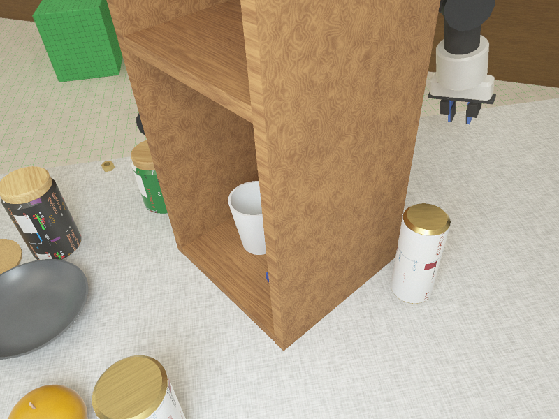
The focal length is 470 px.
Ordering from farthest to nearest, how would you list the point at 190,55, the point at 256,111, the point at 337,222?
the point at 337,222 → the point at 190,55 → the point at 256,111

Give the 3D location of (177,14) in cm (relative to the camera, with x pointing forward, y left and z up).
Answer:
(49.9, 11.0, 20.9)

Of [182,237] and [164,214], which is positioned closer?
[182,237]

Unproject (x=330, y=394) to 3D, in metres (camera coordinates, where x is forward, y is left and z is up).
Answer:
(0.521, -0.057, -0.208)

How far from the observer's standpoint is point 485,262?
2.138 feet

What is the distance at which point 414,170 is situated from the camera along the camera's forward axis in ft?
2.668

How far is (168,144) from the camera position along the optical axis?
57.4cm

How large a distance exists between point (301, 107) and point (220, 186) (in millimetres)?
325

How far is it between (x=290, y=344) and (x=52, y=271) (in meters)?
0.353

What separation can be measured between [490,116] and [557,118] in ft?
0.413

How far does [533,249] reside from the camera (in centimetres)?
66.4

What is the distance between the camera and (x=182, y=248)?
2.235 feet

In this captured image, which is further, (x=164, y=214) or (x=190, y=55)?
(x=164, y=214)

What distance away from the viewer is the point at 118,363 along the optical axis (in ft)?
1.403

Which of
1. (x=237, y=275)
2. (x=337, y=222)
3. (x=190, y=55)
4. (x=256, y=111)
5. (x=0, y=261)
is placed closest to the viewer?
(x=256, y=111)

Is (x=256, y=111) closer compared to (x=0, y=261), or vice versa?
(x=256, y=111)

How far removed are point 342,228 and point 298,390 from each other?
7.53 inches

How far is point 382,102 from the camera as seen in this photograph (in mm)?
446

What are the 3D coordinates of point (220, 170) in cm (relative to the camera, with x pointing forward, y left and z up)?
(65.8, 8.3, 5.5)

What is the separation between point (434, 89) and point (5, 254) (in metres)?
0.703

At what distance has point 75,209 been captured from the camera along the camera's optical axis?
78.1 centimetres

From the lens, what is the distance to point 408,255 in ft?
1.808

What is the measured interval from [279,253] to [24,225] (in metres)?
0.393
